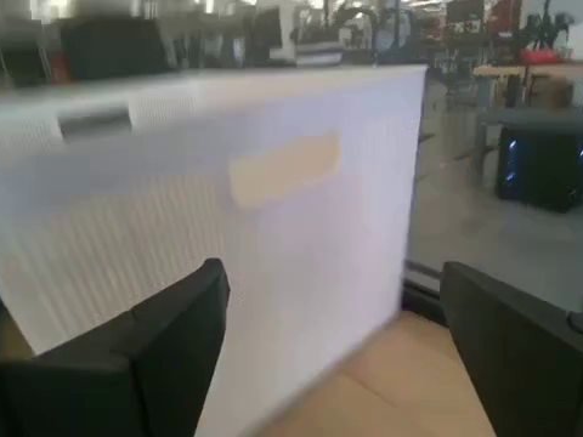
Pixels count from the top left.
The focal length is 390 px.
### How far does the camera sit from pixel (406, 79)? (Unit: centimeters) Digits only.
25.3

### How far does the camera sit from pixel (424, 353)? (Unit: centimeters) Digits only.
31.9

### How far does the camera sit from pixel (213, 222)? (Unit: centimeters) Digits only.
19.2

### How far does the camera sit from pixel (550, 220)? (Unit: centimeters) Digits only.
220.2

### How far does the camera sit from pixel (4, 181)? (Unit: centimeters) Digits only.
13.2

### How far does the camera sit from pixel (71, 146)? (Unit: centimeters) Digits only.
14.1

